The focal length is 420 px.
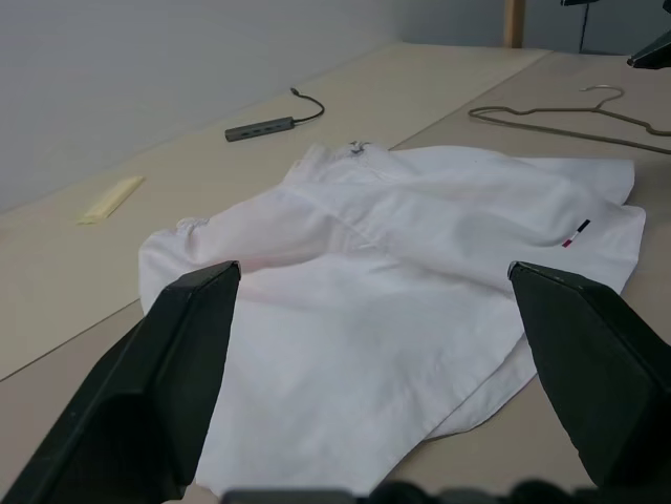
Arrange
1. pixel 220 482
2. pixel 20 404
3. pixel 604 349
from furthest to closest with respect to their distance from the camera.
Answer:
pixel 20 404, pixel 220 482, pixel 604 349

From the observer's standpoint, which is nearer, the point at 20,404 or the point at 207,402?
the point at 207,402

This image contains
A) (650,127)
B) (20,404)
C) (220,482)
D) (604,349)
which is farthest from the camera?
(650,127)

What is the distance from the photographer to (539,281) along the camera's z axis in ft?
0.290

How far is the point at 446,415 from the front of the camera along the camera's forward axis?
0.233 m

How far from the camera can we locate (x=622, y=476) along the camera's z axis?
0.065m

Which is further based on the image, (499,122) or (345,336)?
(499,122)

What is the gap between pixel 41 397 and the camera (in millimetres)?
310

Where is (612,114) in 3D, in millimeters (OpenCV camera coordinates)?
(350, -172, 499)

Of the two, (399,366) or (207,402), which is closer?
(207,402)

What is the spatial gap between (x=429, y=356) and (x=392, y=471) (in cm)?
7.3

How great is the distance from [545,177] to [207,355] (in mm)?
362

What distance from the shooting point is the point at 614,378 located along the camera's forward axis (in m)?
0.066

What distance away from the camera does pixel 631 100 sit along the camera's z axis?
0.523m

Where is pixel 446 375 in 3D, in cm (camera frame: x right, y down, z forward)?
(7.1, 7.5, 25.1)

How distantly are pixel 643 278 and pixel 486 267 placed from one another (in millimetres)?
115

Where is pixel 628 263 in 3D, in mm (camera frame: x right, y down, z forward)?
(218, 7, 295)

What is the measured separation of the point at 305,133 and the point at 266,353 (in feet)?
1.442

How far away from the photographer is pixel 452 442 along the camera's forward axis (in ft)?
0.746

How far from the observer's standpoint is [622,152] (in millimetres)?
433

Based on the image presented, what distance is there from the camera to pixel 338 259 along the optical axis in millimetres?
340

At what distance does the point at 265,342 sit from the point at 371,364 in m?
0.074

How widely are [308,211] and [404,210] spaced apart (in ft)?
0.263
